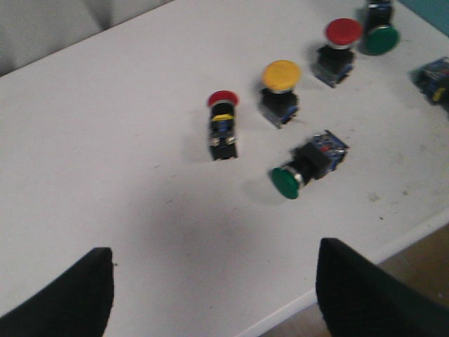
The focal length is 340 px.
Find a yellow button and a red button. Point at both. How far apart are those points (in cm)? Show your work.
Yellow button: at (281, 75), depth ≈ 36.4 cm
Red button: at (344, 31), depth ≈ 38.6 cm
Gap across the image ≈ 9.0 cm
Depth gap = 38.6 − 36.4 = 2.2 cm
Distance = √(gap across the image² + depth gap²) = √(9.0² + 2.2²) = 9.3 cm
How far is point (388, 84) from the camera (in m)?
0.414
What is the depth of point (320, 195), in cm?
36.5
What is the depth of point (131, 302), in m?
0.339
